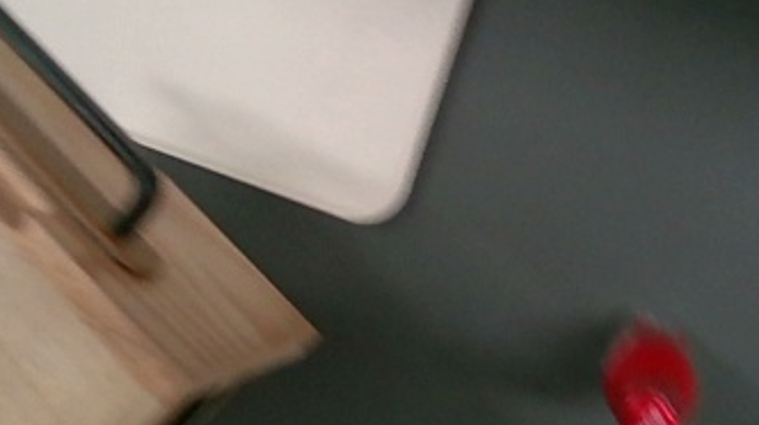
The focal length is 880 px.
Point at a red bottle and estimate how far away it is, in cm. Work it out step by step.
Pixel: (652, 387)
Opposite edges: (603, 369), (693, 409)
Apparent span = sqrt((693 - 603)^2 + (409 - 369)^2) = 98 px
Actual span: about 5.7 cm
Depth = focal length * actual span / apparent span = 880 * 5.7 / 98 = 51.2 cm
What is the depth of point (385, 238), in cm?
64.5
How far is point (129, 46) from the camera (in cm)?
67.4
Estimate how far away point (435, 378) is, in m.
0.639
